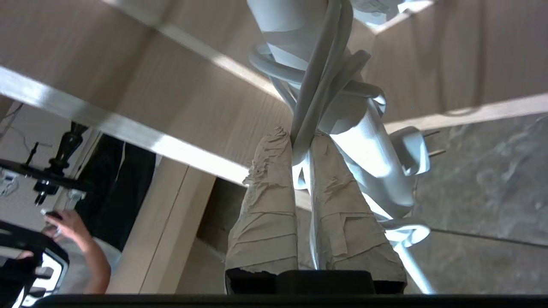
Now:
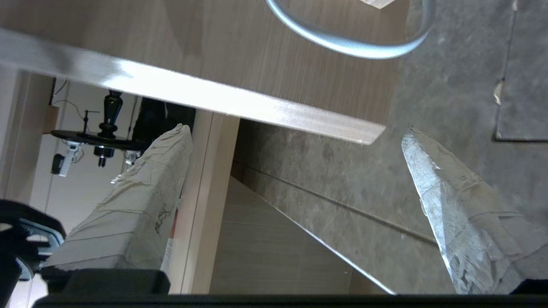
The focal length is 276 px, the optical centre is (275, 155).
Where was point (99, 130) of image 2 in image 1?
[48, 165]
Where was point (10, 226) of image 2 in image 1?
[29, 255]
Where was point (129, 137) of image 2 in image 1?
[76, 177]
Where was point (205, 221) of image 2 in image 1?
[166, 273]
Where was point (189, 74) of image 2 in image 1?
[242, 165]
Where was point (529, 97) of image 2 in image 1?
[428, 202]
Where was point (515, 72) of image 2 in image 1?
[422, 186]
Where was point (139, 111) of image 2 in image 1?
[93, 151]
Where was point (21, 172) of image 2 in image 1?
out of view
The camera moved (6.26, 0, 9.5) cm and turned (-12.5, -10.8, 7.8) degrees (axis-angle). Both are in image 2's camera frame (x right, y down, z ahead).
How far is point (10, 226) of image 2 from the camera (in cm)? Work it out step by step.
Same point in image 1: (29, 255)
Lens distortion: small
Corrected for the turn = (29, 255) rotated by (12.5, 10.8, -7.8) degrees = (129, 206)
Parallax in x = 129 - 10 = 119 px
Pixels from centre = 129 - 275 = -146 px
Depth = (focal length * move right - pixels from centre * move ahead) / parallax = (276 * 6.26 - (-146) * 9.5) / 119 = (1727.76 - (-1387)) / 119 = 3114.76 / 119 = 26.2 cm
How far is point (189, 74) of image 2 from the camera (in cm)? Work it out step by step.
Same point in image 1: (242, 165)
Lens distortion: small
Corrected for the turn = (242, 165) rotated by (12.5, 10.8, -7.8) degrees = (292, 105)
Parallax in x = 292 - 189 = 103 px
Pixels from centre = 292 - 275 = 17 px
Depth = (focal length * move right - pixels from centre * move ahead) / parallax = (276 * 6.26 - 17 * 9.5) / 103 = (1727.76 - 161.5) / 103 = 1566.26 / 103 = 15.2 cm
